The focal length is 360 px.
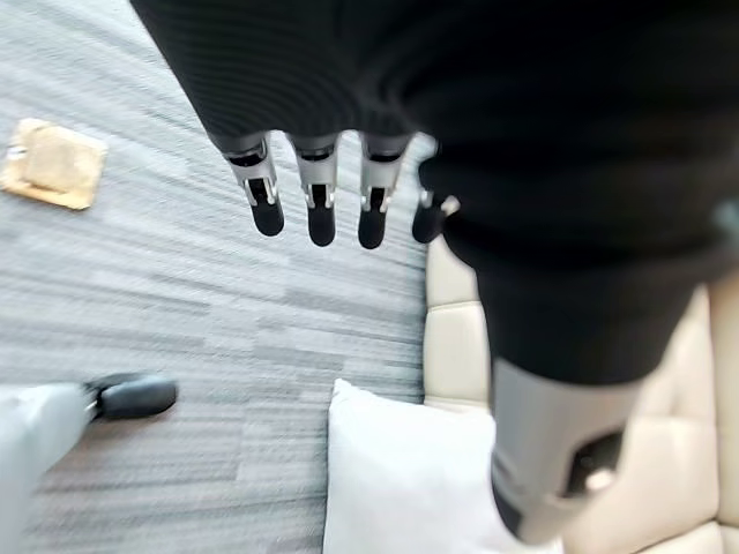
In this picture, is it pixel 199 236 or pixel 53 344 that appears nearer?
pixel 53 344

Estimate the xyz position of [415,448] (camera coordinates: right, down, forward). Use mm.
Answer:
(61, 238, 578)

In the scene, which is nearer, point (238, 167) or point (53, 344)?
point (238, 167)

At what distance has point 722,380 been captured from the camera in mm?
843

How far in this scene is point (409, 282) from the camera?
86.7 centimetres

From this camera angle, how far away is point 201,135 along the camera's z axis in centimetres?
63.8

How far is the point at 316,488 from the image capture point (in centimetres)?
68.1

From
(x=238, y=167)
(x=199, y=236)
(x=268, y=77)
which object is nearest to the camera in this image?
(x=268, y=77)

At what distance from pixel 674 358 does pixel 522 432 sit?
0.849 m

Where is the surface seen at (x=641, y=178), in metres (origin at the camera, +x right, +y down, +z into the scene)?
(0.034, -0.016, 0.047)

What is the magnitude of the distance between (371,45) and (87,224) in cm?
64.0

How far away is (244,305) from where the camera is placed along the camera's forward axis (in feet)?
2.120

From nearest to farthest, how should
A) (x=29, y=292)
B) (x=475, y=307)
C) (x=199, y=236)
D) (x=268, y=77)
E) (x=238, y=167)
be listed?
(x=268, y=77) < (x=238, y=167) < (x=29, y=292) < (x=199, y=236) < (x=475, y=307)

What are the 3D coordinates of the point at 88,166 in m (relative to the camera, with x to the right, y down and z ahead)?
(-0.428, -0.196, 0.544)

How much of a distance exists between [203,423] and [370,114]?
627mm

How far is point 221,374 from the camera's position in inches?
24.06

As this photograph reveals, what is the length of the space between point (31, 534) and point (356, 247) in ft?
2.179

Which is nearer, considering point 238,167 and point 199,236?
point 238,167

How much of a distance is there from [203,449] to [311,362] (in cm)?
22.3

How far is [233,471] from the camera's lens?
23.86 inches

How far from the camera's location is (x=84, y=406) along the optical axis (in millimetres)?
478

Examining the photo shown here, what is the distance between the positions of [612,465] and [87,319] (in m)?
0.640

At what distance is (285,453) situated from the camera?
65.6 centimetres
